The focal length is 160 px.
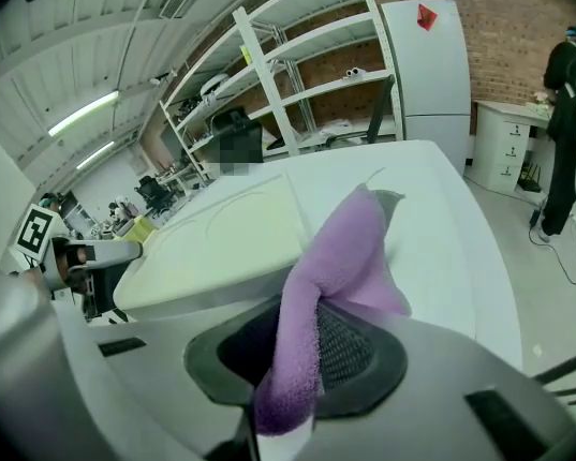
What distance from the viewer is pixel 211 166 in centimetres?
261.8

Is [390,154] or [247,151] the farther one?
[247,151]

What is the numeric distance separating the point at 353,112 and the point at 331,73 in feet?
1.699

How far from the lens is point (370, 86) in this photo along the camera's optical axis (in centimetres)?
122.8

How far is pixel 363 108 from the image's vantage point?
145.4 centimetres

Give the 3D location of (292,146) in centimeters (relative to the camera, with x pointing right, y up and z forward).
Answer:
(3.8, 86.5, 153.1)

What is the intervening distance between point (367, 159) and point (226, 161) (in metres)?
1.195

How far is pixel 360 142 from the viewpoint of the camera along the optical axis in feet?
3.756

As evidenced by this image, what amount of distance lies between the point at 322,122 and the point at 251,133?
1.090 metres

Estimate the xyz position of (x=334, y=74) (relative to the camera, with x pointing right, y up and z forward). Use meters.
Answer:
(0.496, 1.740, 1.297)

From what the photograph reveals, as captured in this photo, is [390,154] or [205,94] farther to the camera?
[205,94]

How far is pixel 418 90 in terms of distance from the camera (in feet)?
2.326

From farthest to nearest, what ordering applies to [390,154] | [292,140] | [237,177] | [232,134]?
[292,140]
[232,134]
[237,177]
[390,154]

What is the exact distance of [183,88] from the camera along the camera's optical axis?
1634mm

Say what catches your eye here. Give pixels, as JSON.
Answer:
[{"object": "box", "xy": [223, 246]}, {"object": "cloth", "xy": [329, 288]}]

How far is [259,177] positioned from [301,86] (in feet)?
6.091

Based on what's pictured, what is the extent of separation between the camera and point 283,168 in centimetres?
47.5

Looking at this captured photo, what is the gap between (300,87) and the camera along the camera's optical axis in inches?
59.76
